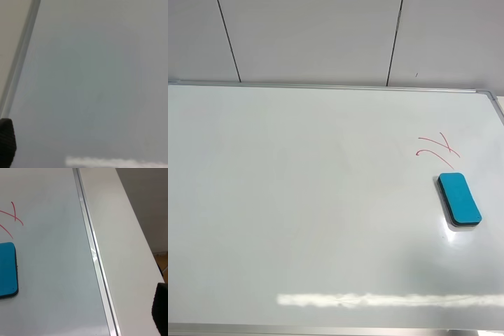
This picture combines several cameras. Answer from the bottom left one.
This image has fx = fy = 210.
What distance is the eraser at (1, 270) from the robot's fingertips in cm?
30.0

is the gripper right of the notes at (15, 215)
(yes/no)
yes

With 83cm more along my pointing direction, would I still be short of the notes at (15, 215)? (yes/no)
no

